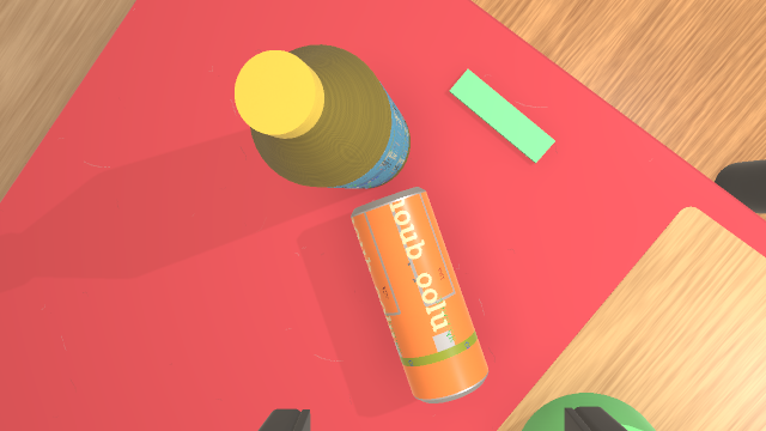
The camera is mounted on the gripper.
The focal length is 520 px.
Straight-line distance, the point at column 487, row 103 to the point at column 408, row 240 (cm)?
11.4 cm

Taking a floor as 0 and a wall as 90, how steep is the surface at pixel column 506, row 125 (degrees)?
0°

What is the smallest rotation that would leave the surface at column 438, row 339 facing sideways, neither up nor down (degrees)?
79°

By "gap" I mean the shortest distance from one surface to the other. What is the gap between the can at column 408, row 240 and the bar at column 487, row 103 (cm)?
6.5 cm

